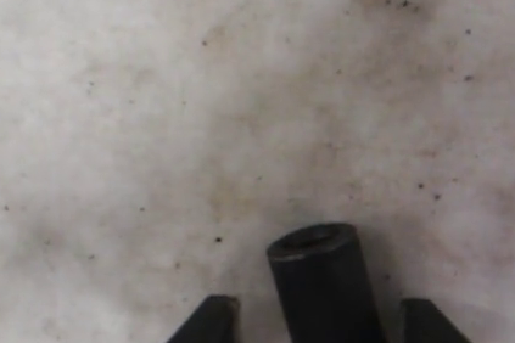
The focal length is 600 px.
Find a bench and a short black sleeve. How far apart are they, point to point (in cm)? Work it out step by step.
Bench: pixel (99, 84), depth: about 11.8 cm
Short black sleeve: pixel (328, 333), depth: about 11.1 cm
Gap in the image plane: about 6.5 cm
Depth gap = 11.8 - 11.1 = 0.7 cm
Total distance = sqrt(gap in the image plane^2 + depth gap^2) = sqrt(6.5^2 + 0.7^2) = 6.5 cm
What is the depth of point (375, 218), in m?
0.121
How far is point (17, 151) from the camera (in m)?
0.121
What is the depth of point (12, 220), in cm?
12.4
